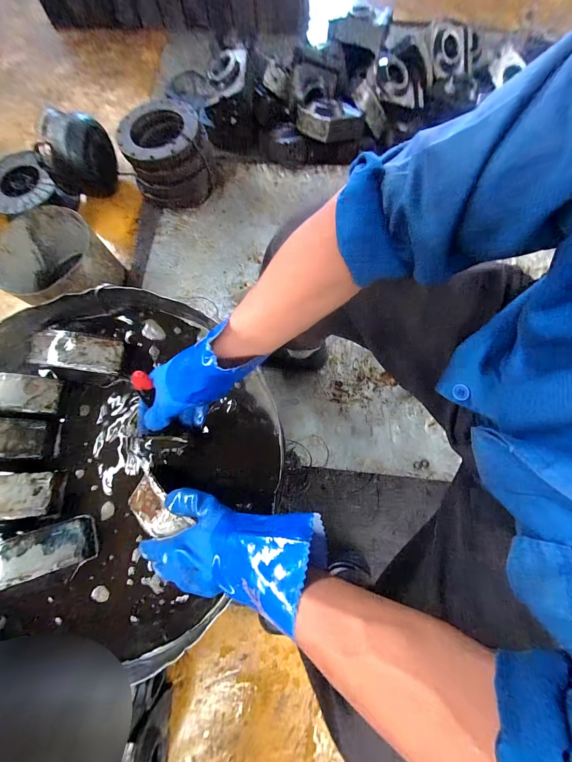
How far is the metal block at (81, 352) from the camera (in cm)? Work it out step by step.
Opposite edges: (29, 346), (123, 358)
Physical size: about 15.3 cm
Apparent size = sqrt((123 - 29)^2 + (358 - 346)^2) = 95 px
Focal length: about 310 px
Depth = focal length * physical size / apparent size = 310 * 15.3 / 95 = 49.9 cm
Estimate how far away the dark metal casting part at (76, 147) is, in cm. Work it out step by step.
Opposite edges: (75, 111), (75, 196)
Physical size: about 28.0 cm
Apparent size = 196 - 111 = 85 px
Depth = focal length * physical size / apparent size = 310 * 28.0 / 85 = 102.1 cm
